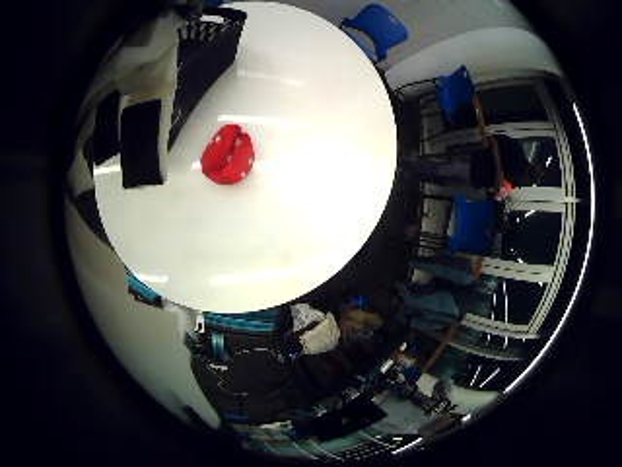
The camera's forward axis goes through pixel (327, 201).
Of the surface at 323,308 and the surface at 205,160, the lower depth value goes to the surface at 205,160.
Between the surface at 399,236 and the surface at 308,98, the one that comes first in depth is the surface at 308,98.
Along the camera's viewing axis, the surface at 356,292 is 1400 millimetres out.
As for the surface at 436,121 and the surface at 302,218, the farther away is the surface at 436,121.
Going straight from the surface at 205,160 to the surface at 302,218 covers 247 millimetres.
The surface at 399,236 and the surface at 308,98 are 1899 millimetres apart.
